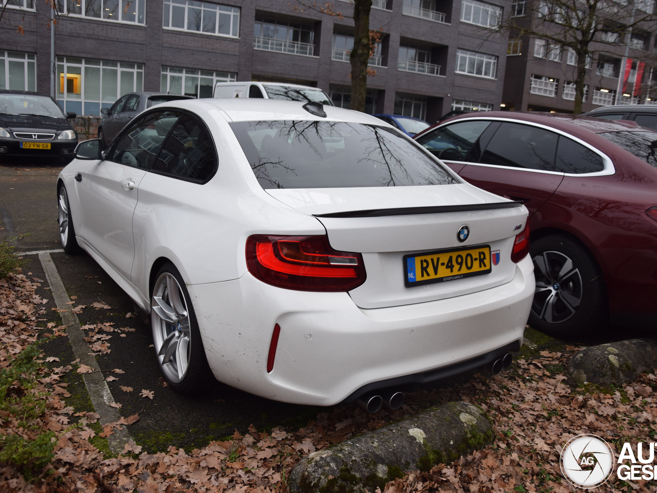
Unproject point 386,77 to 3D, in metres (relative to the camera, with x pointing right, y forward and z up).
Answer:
(3.97, 38.05, 11.51)

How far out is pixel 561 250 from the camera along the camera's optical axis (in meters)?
4.02

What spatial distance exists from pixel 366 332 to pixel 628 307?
2.30m

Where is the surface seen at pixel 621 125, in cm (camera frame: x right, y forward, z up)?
(247, 471, 102)

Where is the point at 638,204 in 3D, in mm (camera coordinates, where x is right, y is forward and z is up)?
(2006, 3614, 273)

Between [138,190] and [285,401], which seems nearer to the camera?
[285,401]

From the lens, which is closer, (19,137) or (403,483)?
(403,483)

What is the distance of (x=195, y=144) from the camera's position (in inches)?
127

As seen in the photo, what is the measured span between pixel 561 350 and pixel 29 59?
31.0m

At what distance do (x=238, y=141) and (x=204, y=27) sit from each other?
31490mm

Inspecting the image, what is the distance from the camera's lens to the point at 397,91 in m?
39.1

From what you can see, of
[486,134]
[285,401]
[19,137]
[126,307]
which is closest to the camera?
[285,401]

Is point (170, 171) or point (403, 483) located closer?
point (403, 483)

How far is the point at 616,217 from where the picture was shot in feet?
12.1

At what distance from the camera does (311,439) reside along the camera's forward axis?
2767 millimetres

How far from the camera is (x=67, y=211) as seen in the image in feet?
17.2

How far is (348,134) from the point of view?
3352 millimetres

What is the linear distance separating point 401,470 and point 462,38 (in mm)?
43190

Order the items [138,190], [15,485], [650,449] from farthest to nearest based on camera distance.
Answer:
1. [138,190]
2. [650,449]
3. [15,485]

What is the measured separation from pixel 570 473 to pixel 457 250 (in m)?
1.23

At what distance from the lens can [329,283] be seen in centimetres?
233

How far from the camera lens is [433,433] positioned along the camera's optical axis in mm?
2541

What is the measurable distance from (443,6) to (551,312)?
41.3 m
